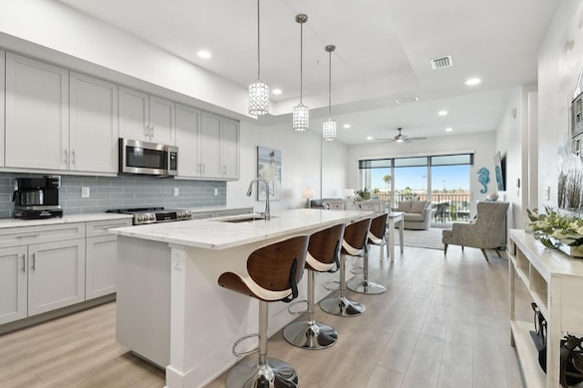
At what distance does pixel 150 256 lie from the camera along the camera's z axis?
1.82 meters

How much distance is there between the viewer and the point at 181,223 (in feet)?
7.50

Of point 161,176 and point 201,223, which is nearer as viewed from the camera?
point 201,223

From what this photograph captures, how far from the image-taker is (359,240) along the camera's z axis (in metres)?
2.72

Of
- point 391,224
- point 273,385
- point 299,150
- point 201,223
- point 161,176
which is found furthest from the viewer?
point 299,150

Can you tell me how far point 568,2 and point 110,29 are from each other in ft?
12.6

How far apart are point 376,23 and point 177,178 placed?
3.04 meters

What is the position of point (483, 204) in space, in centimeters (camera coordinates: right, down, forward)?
(300, 17, 467)

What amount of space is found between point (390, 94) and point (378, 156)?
6155 millimetres

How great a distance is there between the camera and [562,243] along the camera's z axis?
1503 mm

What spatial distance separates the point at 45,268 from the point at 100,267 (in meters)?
0.45

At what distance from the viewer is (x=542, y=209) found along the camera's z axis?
2.91m

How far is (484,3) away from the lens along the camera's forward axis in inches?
88.1

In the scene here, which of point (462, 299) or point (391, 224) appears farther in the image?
point (391, 224)

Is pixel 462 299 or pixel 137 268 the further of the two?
pixel 462 299

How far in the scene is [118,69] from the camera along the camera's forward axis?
294 centimetres

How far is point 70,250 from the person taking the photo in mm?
2666

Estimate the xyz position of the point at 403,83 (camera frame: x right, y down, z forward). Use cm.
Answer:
(151, -150, 399)

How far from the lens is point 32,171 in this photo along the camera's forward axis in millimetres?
2646

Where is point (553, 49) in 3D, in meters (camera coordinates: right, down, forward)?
(2.11, -1.17, 2.40)

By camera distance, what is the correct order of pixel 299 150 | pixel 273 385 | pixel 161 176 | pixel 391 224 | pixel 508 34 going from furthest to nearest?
pixel 299 150 → pixel 391 224 → pixel 161 176 → pixel 508 34 → pixel 273 385

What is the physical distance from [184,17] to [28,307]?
114 inches

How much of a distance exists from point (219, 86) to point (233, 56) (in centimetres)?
72
